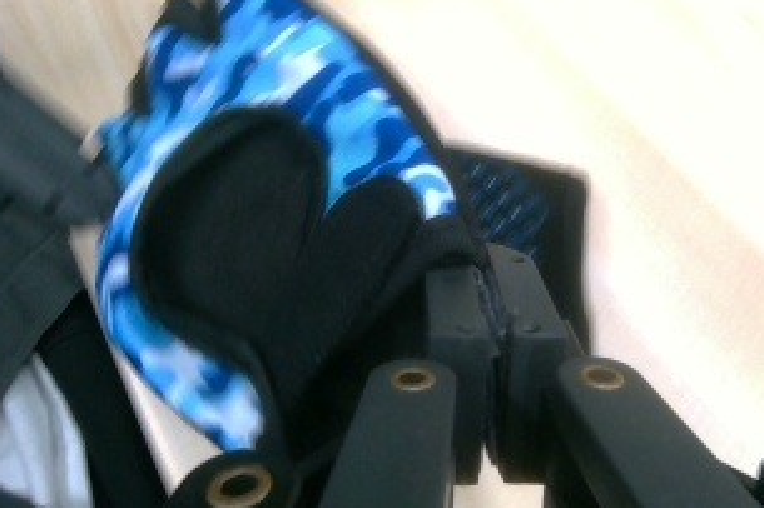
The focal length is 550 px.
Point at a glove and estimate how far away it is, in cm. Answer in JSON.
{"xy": [284, 221], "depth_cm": 9.6}
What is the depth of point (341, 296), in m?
0.088
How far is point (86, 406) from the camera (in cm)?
24.7
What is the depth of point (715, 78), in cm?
20.1
